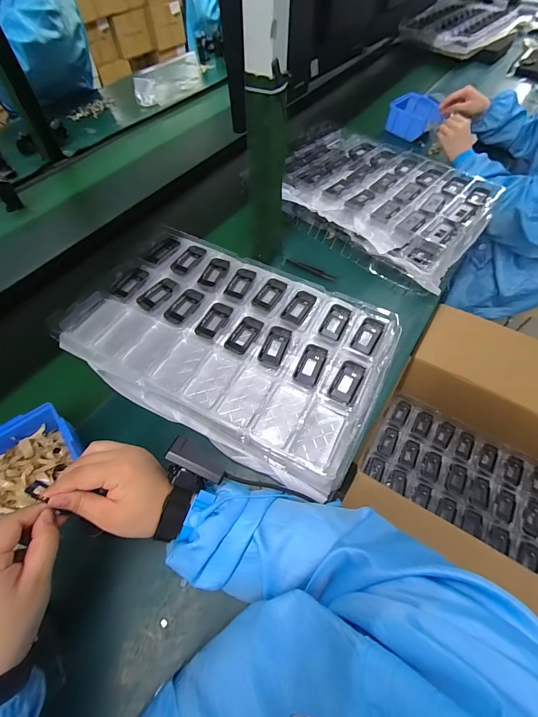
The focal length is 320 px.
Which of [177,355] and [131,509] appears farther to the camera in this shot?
[177,355]

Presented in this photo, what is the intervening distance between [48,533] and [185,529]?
0.12 meters

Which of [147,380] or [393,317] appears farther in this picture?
[393,317]

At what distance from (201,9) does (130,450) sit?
1821mm

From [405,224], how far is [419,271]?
11.0 cm

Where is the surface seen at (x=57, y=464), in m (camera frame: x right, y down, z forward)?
(-0.267, 0.134, 0.402)

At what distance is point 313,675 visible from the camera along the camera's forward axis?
0.719 ft

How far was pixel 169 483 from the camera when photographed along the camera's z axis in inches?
13.53

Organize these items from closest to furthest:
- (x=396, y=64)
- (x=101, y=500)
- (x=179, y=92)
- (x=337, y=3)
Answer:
(x=101, y=500)
(x=337, y=3)
(x=179, y=92)
(x=396, y=64)

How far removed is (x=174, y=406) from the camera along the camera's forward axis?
469mm

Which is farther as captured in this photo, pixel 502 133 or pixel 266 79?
pixel 502 133

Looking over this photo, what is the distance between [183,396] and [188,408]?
0.02 meters

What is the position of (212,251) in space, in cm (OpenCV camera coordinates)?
(-10.6, -20.3, 60.0)

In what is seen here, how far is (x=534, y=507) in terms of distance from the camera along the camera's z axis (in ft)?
2.44

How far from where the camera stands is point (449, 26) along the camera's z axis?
1198 millimetres

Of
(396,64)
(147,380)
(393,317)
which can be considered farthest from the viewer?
(396,64)

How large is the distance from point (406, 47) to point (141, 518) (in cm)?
190.0

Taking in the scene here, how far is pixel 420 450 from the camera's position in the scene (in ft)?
2.67

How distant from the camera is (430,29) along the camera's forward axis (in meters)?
1.20

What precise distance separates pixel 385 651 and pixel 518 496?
79.1cm

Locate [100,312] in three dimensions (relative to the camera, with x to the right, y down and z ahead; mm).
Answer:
(-284, -77, 535)

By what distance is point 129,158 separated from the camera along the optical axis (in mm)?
1050

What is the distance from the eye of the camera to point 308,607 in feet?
0.86
